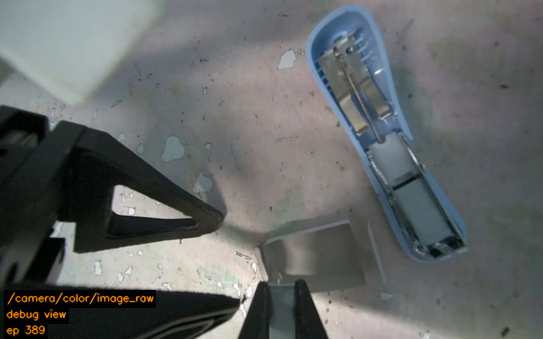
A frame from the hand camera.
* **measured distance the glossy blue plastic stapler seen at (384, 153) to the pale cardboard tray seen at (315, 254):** 0.07 m
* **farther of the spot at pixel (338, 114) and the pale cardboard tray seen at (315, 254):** the pale cardboard tray seen at (315, 254)
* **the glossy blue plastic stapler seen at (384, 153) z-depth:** 0.09 m
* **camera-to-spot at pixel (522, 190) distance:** 0.09 m
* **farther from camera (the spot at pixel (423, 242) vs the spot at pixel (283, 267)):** the spot at pixel (283, 267)
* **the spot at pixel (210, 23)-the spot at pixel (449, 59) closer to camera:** the spot at pixel (449, 59)
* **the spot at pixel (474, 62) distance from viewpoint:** 0.09 m
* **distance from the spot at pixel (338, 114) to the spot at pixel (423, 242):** 0.07 m
